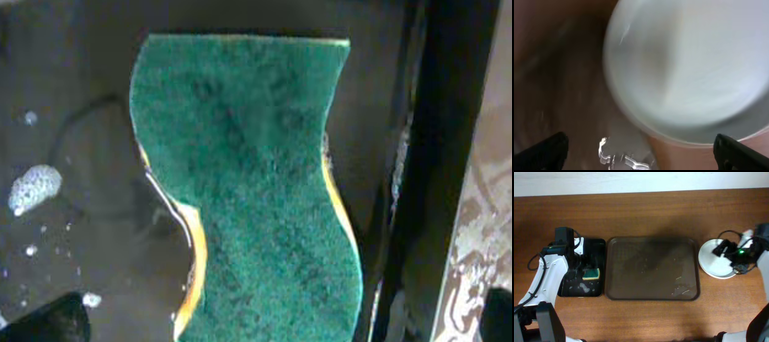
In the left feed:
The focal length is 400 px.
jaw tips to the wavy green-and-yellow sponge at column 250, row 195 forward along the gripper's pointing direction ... 46 millimetres
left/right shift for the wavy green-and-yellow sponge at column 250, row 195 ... 12 millimetres left
